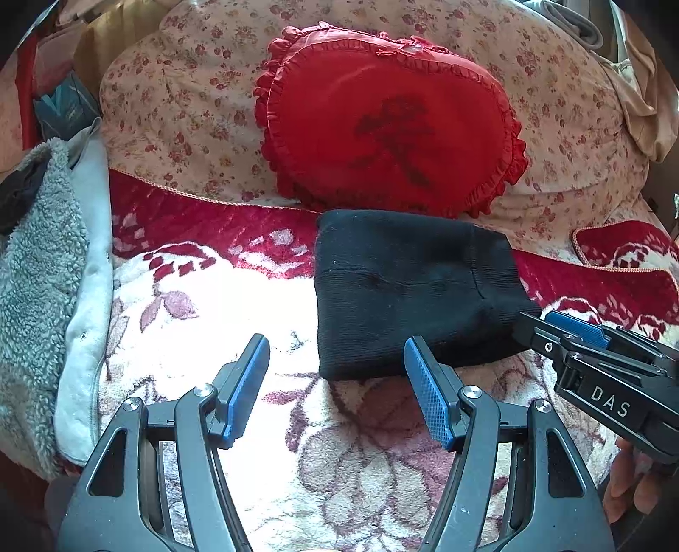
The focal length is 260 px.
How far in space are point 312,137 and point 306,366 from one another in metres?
0.276

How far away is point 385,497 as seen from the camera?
0.134m

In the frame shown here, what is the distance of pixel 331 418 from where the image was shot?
0.565 ft

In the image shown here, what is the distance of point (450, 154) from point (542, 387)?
30.3cm

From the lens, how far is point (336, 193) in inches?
14.02

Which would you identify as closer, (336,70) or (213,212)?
(336,70)

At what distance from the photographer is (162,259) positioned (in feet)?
0.922

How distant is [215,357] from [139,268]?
186 mm

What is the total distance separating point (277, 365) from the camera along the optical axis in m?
0.197

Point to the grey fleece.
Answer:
(38, 263)

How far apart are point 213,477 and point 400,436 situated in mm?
160

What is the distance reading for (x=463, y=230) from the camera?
225 millimetres

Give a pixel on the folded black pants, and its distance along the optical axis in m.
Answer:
(408, 289), 0.195 m

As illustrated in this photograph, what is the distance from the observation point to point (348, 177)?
1.098 feet

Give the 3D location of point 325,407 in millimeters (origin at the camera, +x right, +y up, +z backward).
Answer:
(-8, -95, -177)

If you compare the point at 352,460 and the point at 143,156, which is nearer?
the point at 352,460

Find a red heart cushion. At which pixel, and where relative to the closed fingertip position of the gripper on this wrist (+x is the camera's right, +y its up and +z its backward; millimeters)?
[382, 128], offset (59, 226, -158)

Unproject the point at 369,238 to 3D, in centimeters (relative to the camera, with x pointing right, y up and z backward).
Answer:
(2.8, 3.3, -21.2)

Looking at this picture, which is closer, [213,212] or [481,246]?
[481,246]

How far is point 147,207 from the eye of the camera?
31.6 centimetres
